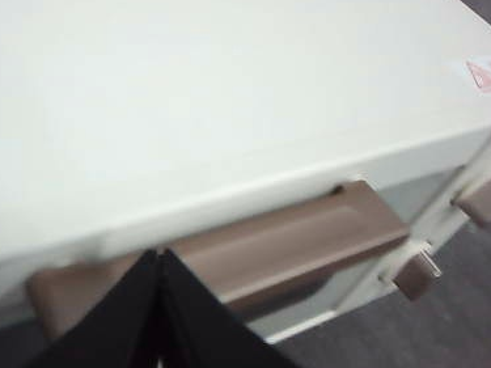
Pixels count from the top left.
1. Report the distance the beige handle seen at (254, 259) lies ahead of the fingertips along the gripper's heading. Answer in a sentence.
The remaining forward travel before the fingers are even with the beige handle seen at (254, 259) is 5.9 cm.
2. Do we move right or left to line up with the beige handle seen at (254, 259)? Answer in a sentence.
With respect to the fingers, the beige handle seen at (254, 259) is located on the right.
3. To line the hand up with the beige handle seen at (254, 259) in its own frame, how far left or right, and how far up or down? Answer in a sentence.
The alignment correction needed for the beige handle seen at (254, 259) in the tool frame is 3.0 cm right and 2.7 cm down.
